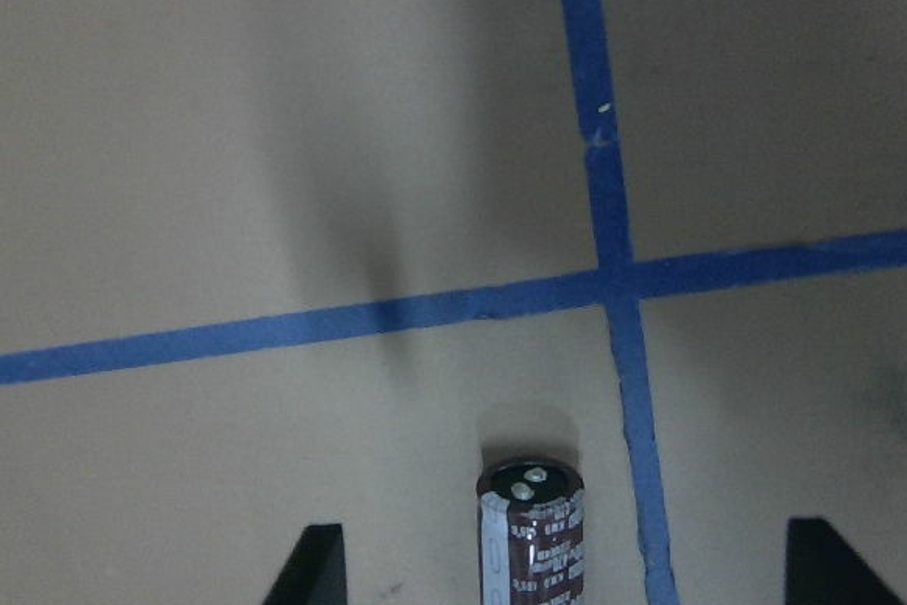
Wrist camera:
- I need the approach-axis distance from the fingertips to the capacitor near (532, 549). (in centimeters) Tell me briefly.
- To be level with the capacitor near (532, 549), the gripper must still advance 3.8 cm.
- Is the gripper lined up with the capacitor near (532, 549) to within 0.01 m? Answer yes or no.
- no
